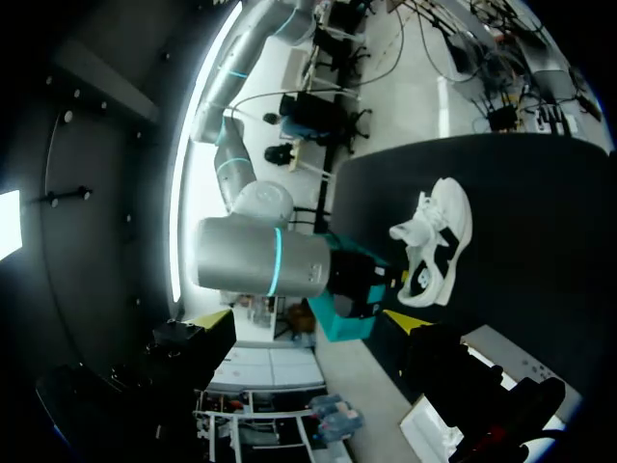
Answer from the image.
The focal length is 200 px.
> The point at (390, 398) and the table shoe at (436, 242): which of them is farther from the lens?
The point at (390, 398)
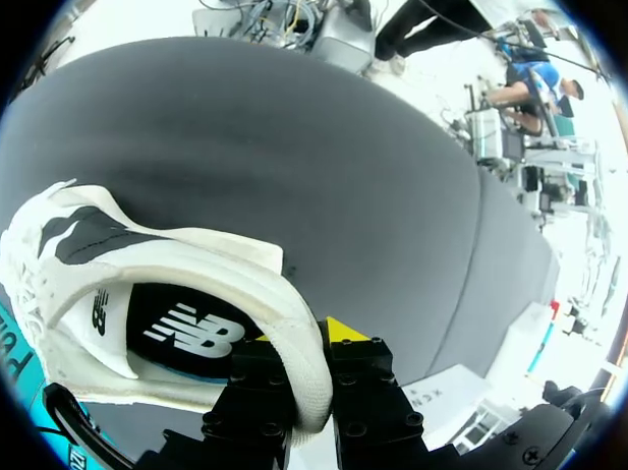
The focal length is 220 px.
> The point at (442, 134) and the point at (458, 283): which of them is farther from the lens?
The point at (458, 283)
